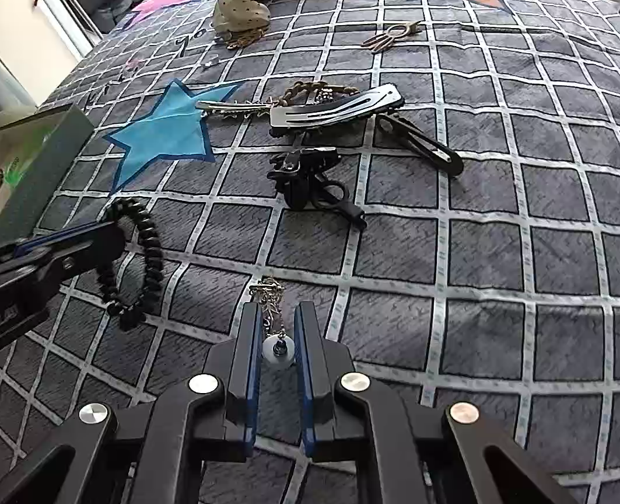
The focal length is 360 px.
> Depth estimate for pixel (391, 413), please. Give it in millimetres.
70 millimetres
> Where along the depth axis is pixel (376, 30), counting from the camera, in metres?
0.261 metres
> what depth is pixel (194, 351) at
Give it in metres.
0.159 metres
